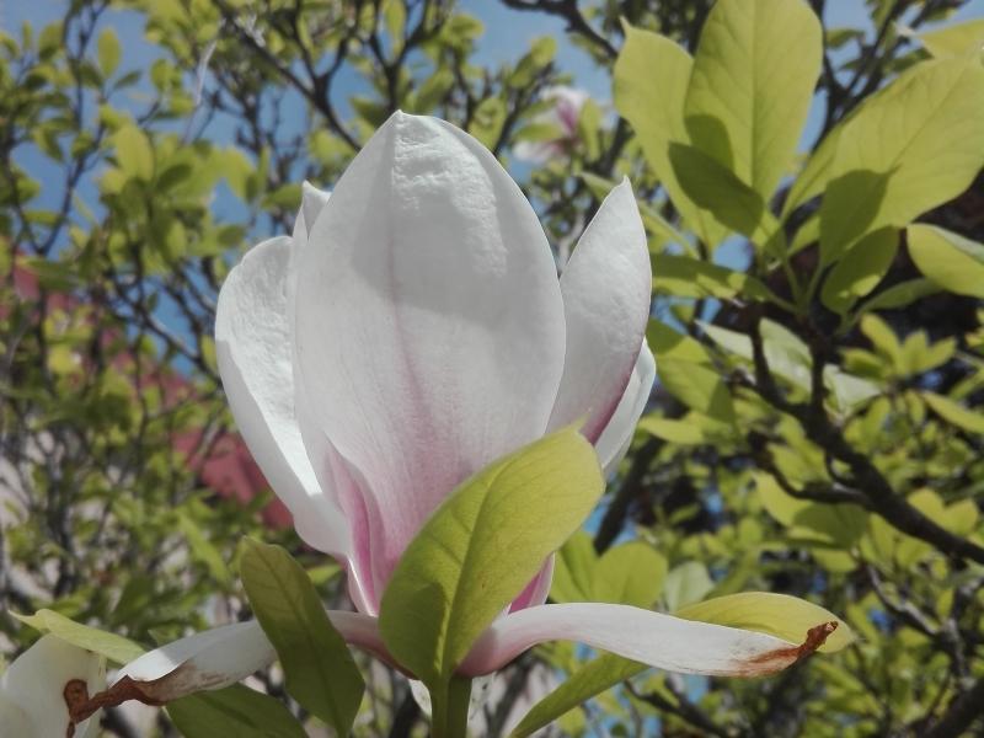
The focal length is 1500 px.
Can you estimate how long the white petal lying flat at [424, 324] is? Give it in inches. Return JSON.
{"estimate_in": 3.3}
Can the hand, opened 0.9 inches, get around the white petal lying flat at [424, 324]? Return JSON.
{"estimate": false}
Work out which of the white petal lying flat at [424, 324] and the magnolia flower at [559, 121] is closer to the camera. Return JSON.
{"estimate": "white petal lying flat"}
